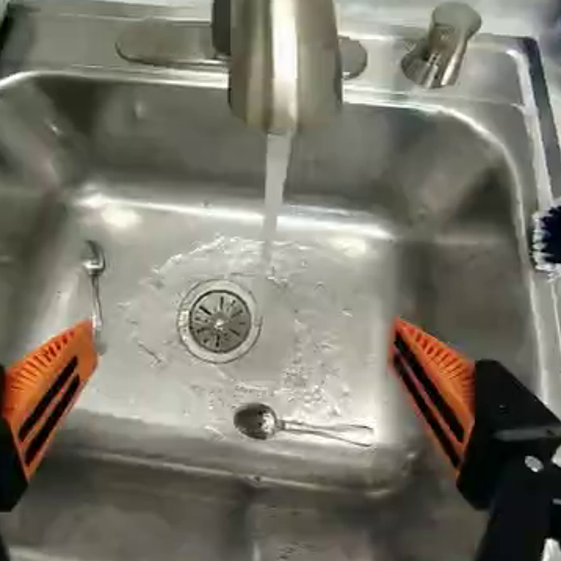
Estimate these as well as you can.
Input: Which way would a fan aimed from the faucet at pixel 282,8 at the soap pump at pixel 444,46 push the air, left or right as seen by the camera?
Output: right
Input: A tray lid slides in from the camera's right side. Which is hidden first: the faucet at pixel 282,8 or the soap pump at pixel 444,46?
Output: the soap pump
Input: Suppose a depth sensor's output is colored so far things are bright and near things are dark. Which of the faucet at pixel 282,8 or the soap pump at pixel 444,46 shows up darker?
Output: the faucet
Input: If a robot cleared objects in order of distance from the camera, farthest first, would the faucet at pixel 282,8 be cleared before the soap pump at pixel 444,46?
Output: no
